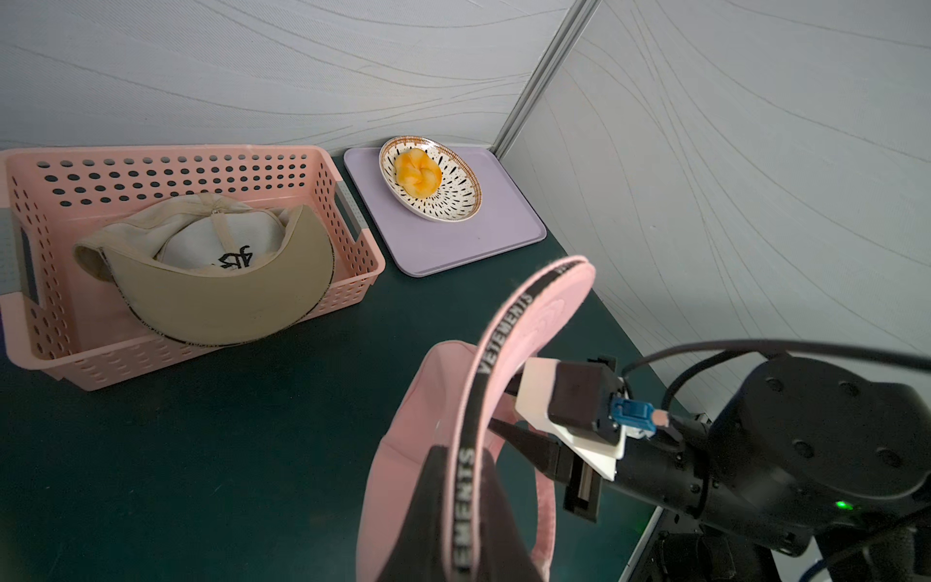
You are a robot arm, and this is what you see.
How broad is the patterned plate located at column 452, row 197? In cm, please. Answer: around 20.4 centimeters
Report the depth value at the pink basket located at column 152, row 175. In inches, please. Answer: around 14.4 inches
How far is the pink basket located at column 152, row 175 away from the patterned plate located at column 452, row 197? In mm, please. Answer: around 433 millimeters
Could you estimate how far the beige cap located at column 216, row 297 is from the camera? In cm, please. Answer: around 29.6 centimeters
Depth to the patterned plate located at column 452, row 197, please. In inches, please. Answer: around 25.3 inches
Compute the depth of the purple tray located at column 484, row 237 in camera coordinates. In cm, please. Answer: around 63.7 centimeters
